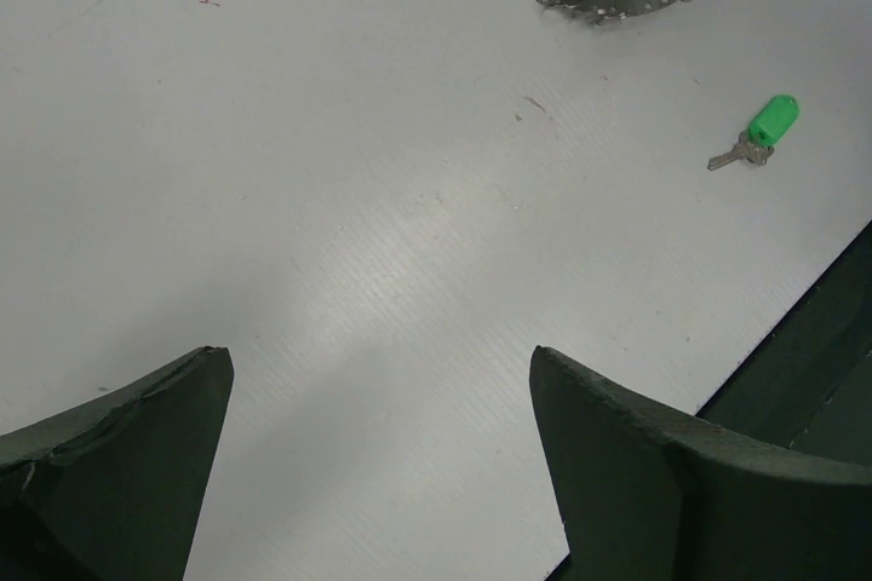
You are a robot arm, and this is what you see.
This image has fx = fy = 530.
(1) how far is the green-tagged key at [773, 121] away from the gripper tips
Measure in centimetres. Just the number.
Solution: 39.0
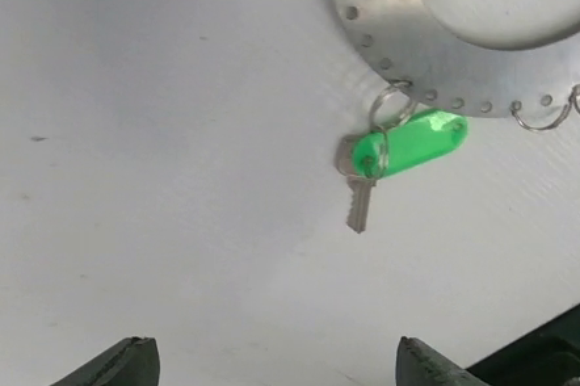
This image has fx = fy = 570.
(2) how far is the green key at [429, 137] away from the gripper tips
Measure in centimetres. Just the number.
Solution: 13.2
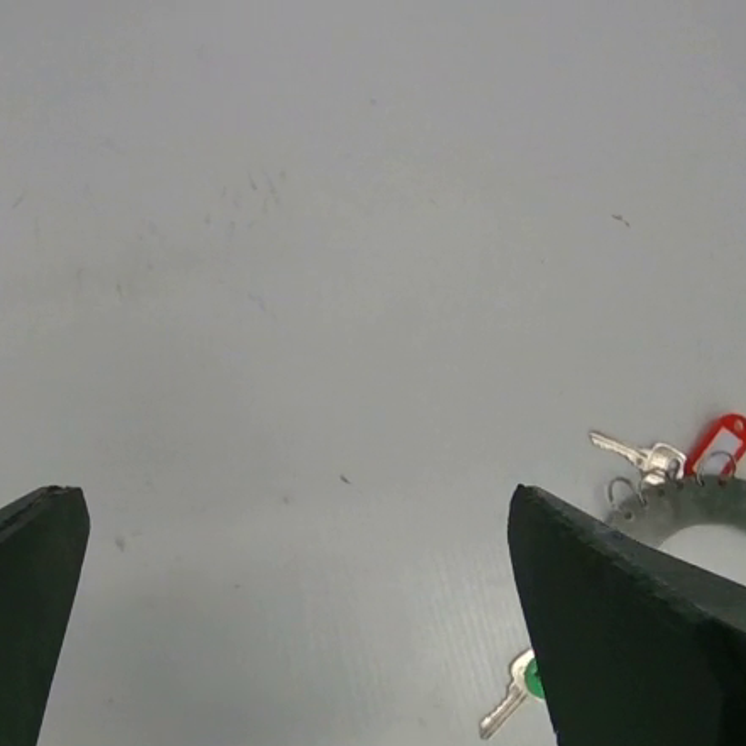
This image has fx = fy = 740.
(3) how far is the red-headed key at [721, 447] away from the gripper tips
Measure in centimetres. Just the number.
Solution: 34.6
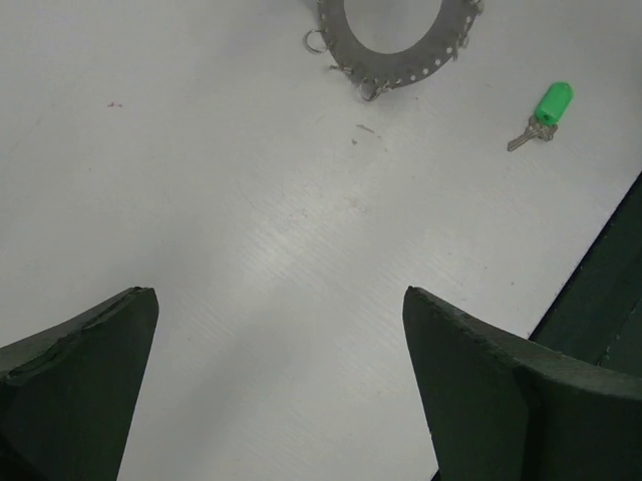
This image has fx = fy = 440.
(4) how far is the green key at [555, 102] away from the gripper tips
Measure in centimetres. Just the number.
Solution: 39.1
